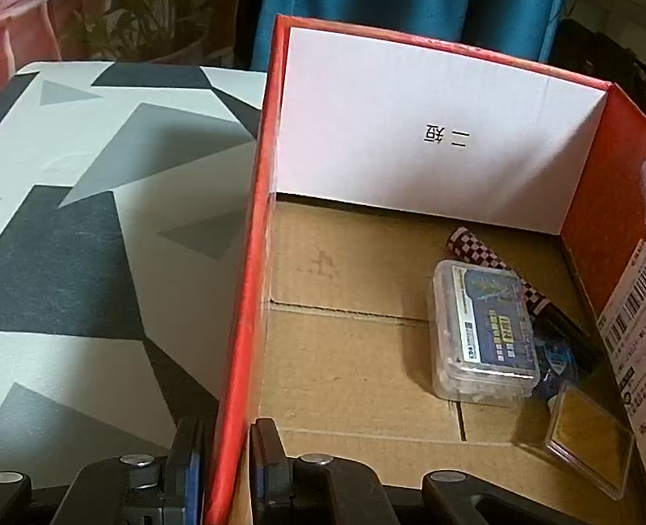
depth diff the tablecloth @ (39, 261) - the small gold flat case @ (584, 447): 5 cm
the small gold flat case @ (584, 447) to the tablecloth @ (39, 261) dist: 30 cm
greater camera distance (point (65, 451), point (422, 300)): point (422, 300)
point (42, 400) z-depth: 24 cm
depth excess of point (424, 125) over point (41, 412): 11 cm
est. distance point (474, 433) to point (41, 412): 19 cm
point (480, 438) to point (42, 400) dist: 20 cm
